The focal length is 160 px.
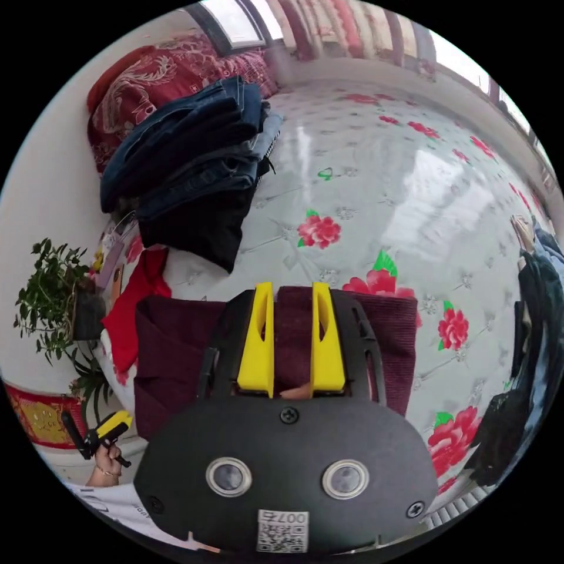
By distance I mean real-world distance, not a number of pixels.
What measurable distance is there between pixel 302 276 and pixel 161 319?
327 mm

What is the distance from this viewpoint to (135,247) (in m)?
0.49

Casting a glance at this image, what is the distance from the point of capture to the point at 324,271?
11.47 inches

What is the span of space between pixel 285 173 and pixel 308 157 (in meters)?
0.09

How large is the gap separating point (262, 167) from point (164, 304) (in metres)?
0.40

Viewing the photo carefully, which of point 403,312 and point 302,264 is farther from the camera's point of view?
point 302,264

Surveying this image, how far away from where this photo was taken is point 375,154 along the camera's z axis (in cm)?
33.5

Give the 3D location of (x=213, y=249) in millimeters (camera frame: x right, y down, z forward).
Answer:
(-131, -74, 307)

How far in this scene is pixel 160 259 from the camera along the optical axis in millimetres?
395

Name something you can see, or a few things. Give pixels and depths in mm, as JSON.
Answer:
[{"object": "flower-printed bed cover", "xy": [410, 175], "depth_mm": 293}]

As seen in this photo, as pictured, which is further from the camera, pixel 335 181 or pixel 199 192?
pixel 335 181

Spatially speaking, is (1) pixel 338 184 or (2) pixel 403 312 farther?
(1) pixel 338 184

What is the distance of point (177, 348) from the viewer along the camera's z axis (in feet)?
0.99

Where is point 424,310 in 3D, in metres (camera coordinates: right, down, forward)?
(0.259, 0.042, 0.227)

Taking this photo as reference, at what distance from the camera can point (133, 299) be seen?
0.38 metres

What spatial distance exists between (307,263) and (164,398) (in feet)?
1.49

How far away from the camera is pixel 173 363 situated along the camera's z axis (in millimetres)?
294

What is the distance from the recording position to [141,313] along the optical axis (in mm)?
322
